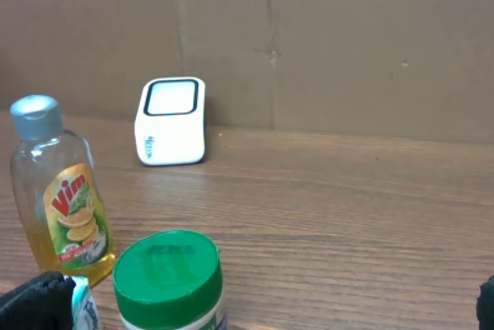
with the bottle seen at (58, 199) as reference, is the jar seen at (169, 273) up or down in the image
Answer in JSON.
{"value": "down"}
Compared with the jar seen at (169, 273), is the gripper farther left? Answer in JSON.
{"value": false}
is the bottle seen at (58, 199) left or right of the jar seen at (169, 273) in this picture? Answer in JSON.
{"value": "left"}
